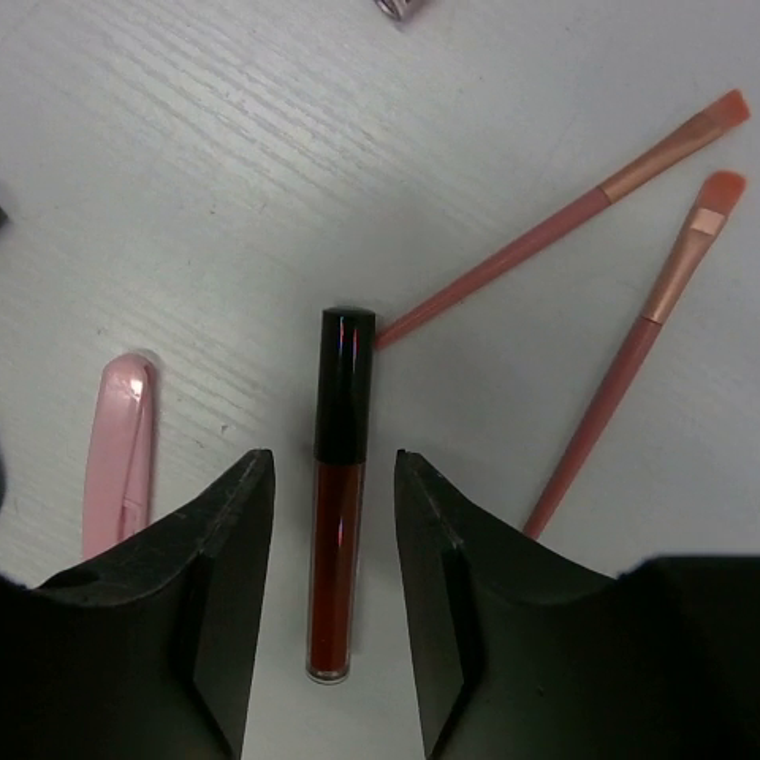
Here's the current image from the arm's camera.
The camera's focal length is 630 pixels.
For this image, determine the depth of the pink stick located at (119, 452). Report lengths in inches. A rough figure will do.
About 6 in from the camera.
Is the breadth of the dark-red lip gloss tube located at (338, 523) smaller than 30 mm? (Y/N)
Y
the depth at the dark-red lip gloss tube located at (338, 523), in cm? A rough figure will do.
About 16 cm from the camera.
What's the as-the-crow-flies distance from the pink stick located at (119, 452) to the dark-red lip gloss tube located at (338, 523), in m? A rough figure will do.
My estimate is 0.06 m.
